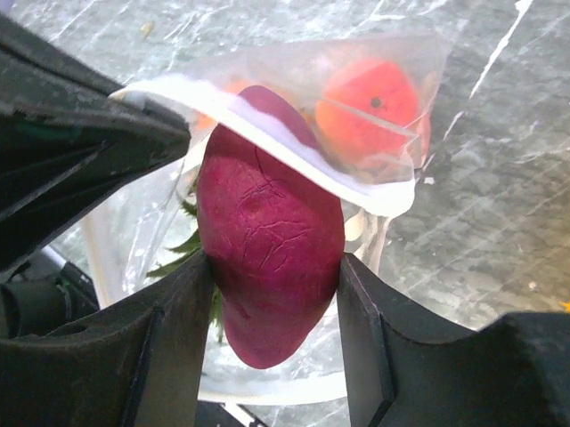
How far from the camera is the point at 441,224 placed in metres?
0.313

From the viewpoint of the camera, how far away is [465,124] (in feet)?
1.029

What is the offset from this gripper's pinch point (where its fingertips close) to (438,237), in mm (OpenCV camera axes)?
(128, 2, 163)

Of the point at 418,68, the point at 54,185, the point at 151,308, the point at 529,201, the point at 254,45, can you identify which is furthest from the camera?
the point at 254,45

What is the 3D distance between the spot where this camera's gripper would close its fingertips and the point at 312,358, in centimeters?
21.5

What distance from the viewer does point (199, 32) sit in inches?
15.30

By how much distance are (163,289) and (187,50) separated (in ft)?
1.146

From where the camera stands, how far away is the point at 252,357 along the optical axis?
15.2 centimetres

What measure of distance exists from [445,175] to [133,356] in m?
0.298

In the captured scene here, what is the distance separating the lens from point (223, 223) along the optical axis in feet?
0.409

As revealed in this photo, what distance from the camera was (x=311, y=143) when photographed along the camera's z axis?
0.125 meters

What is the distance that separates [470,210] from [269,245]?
0.792ft

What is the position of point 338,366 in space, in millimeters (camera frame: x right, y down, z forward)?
(46, 130, 327)

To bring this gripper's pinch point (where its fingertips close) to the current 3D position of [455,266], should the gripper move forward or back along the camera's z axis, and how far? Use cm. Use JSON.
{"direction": "forward", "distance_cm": 15.8}

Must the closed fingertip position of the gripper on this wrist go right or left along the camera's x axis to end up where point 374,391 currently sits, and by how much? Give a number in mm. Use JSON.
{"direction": "right", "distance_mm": 20}

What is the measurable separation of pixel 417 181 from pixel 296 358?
18.4cm

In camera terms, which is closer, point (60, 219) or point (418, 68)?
point (60, 219)

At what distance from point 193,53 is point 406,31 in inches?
8.08

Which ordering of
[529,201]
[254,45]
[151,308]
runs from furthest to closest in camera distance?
[254,45] > [529,201] > [151,308]

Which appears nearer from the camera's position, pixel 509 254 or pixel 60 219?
pixel 60 219

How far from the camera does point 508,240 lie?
29.8 cm

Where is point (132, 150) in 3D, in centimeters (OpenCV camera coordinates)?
(-5.0, -2.1, 12.8)

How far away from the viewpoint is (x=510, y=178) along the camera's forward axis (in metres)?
0.301

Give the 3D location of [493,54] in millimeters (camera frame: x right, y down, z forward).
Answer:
(172, -131, 311)

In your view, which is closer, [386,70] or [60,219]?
[60,219]

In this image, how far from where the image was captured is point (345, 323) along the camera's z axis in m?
0.116

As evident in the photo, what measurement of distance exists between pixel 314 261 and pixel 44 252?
1.289 ft
